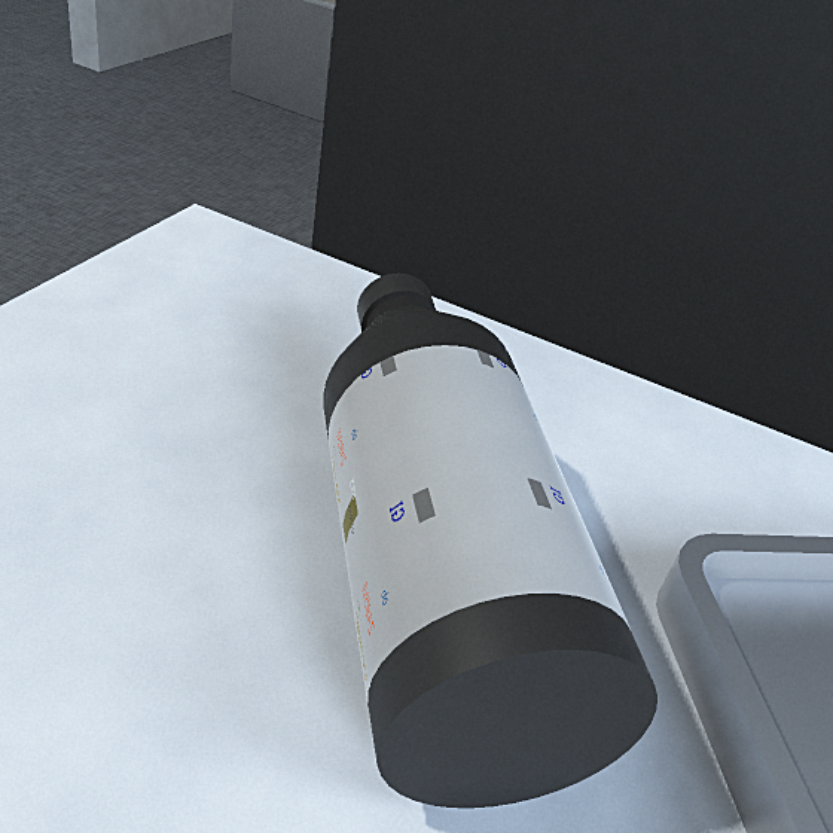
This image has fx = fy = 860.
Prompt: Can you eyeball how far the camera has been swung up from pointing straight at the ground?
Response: 52°

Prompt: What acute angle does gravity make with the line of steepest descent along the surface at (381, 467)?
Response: 41°

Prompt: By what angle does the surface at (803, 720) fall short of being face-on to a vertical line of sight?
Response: 0°

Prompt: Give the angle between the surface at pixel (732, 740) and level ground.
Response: 90°

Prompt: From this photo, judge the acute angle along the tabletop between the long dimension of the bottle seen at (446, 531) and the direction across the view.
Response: 80°

